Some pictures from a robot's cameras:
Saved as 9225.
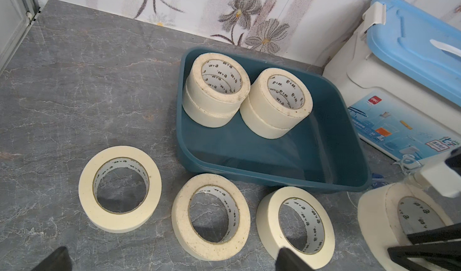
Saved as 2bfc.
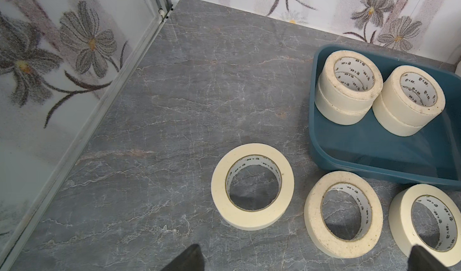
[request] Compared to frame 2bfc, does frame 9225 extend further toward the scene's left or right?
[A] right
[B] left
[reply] [A] right
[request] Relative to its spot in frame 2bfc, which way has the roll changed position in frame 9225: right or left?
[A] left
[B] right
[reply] [A] left
